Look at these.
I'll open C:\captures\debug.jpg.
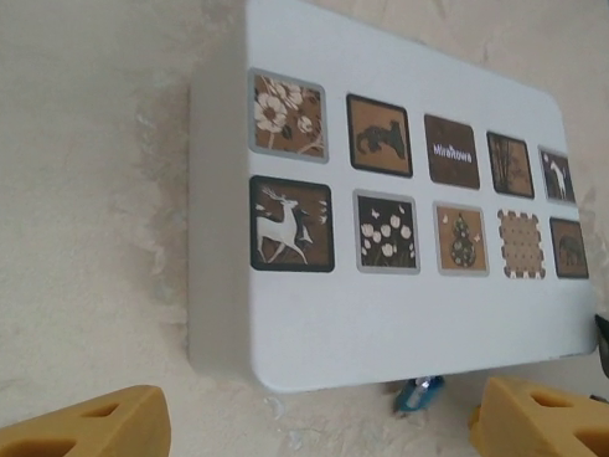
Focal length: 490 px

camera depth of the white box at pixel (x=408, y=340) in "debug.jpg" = 22 cm
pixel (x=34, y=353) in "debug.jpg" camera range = 22 cm
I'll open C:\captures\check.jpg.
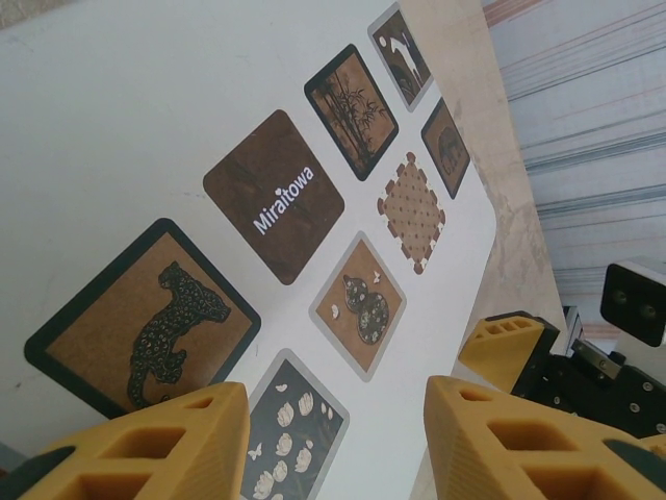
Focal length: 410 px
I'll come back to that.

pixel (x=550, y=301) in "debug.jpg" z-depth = 28 cm
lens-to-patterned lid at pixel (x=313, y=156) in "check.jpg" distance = 13 cm
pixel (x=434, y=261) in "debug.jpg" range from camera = 24 cm
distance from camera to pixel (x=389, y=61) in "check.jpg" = 17 cm
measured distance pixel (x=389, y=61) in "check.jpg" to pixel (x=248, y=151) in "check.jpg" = 9 cm
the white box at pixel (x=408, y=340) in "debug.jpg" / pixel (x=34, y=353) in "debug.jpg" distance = 17 cm
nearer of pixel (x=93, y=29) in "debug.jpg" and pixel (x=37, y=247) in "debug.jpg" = pixel (x=37, y=247) in "debug.jpg"
